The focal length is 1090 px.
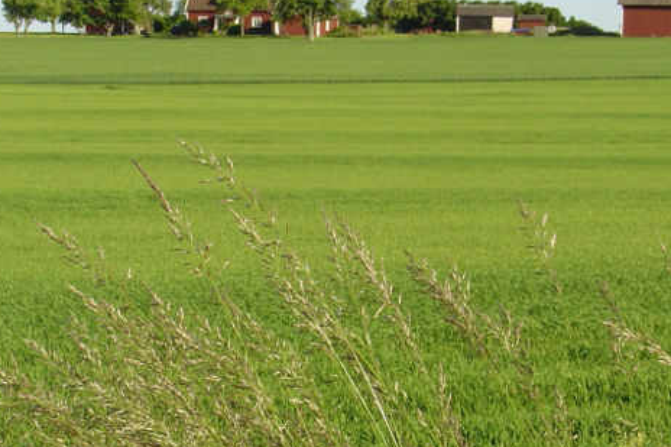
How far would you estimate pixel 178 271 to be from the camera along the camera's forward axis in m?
9.21

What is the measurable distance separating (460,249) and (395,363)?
3.95m

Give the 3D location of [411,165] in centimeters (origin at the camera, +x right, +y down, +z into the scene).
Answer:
(116, -89, 1683)

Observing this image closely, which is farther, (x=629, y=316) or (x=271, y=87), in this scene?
(x=271, y=87)

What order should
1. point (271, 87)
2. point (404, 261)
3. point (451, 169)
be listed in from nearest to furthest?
1. point (404, 261)
2. point (451, 169)
3. point (271, 87)

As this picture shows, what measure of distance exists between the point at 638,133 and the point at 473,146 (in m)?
4.04

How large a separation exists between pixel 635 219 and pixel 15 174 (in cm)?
870

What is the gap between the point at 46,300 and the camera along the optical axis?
7.93 metres

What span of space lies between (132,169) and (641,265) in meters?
8.89

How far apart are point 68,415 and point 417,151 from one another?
16691 millimetres

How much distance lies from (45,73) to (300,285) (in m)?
45.8

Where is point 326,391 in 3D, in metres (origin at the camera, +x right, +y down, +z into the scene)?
(-0.05, 0.88, 5.76)

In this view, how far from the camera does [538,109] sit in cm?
2767

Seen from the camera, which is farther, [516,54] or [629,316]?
[516,54]

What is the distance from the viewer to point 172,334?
2.47 meters

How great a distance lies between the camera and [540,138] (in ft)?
68.5

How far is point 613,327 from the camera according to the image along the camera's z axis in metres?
2.51

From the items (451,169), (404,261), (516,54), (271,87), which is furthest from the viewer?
(516,54)

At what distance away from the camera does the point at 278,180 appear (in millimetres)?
15264

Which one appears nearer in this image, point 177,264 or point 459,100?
point 177,264

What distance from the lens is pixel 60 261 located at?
9.79 meters

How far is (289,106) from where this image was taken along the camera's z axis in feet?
95.1

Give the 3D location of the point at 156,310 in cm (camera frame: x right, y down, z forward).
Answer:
(-42, 20, 256)
